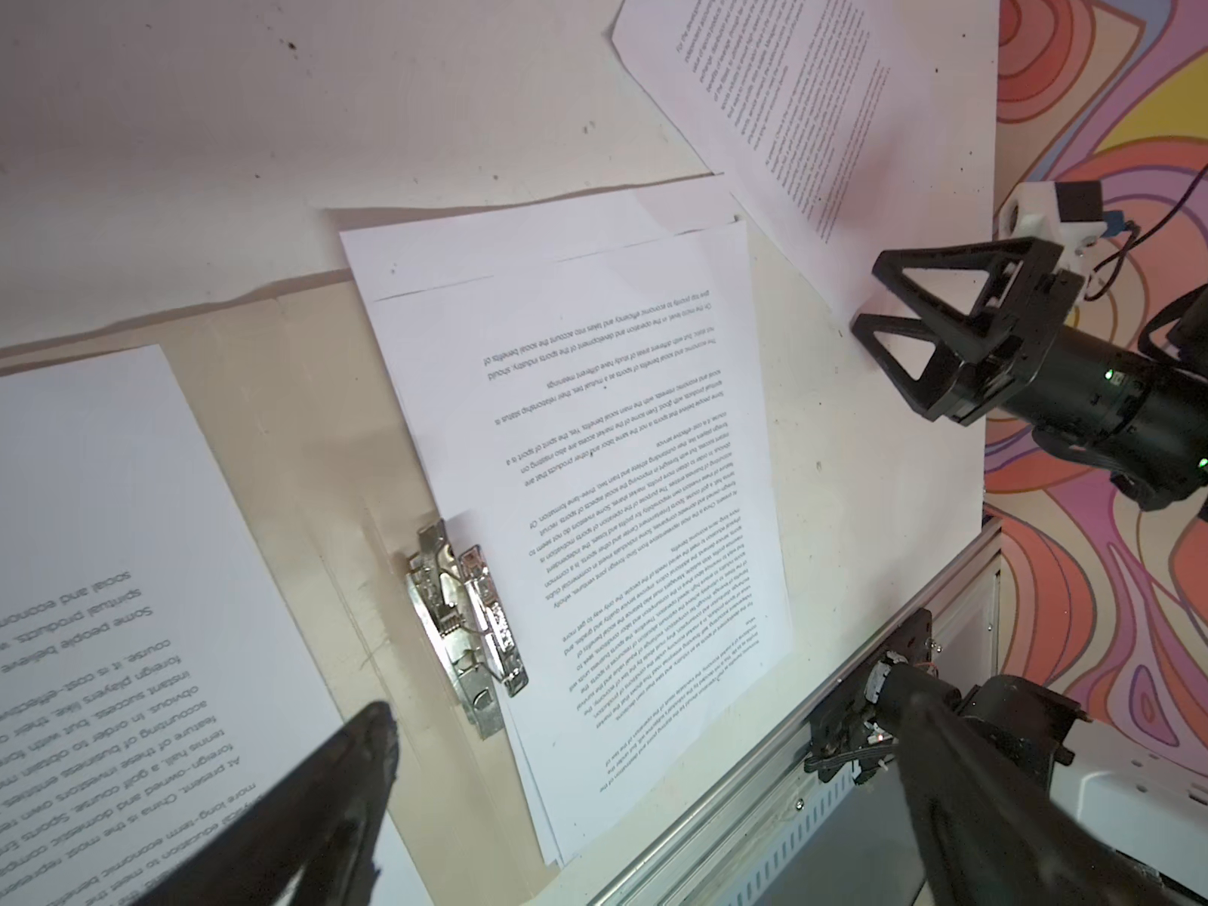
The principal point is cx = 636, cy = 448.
Report the vector from the camera to the metal clip as three numbers in inches, with axes x right, y down, z forward.
(-3.4, 2.3, 9.1)
